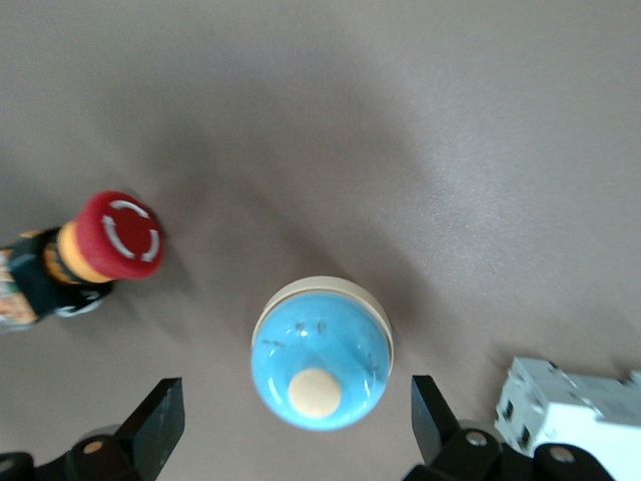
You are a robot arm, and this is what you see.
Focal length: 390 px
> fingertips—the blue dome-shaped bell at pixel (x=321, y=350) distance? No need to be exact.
roughly 3 centimeters
